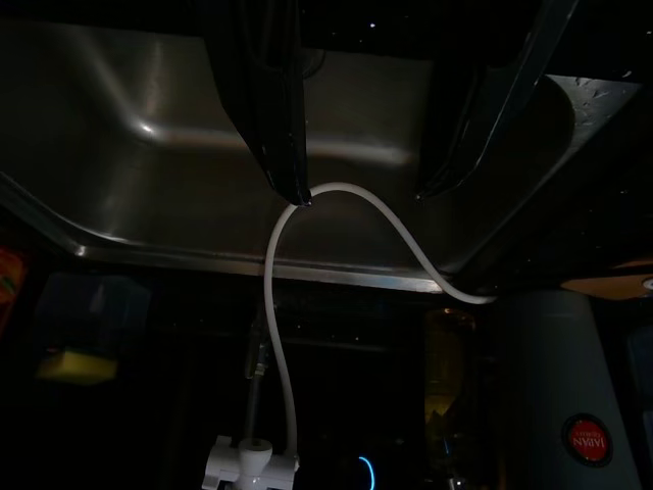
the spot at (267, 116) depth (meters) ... 0.078
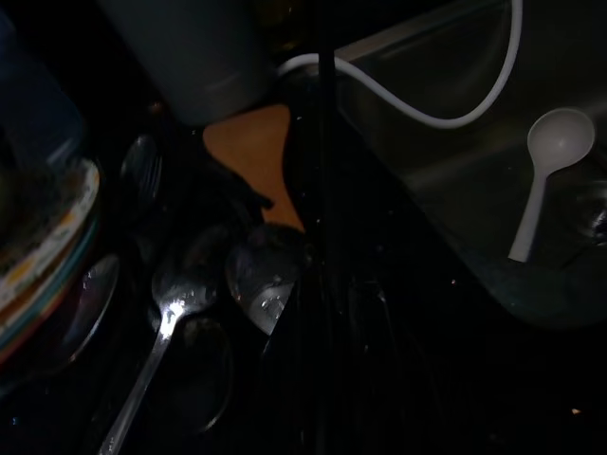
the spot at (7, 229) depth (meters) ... 0.251
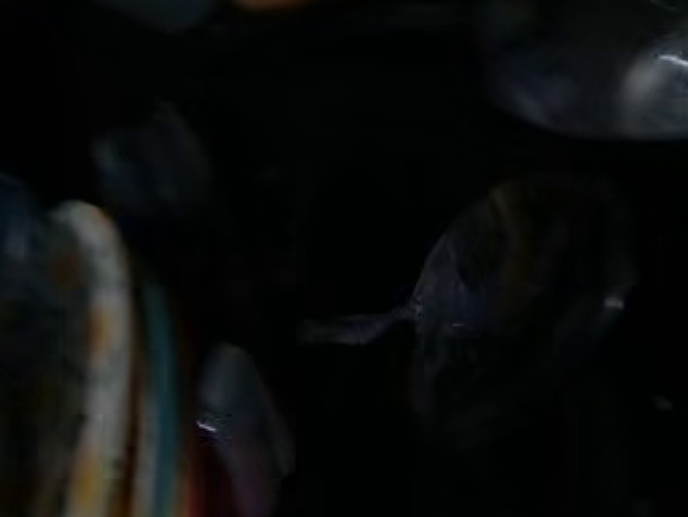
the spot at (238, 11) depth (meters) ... 0.291
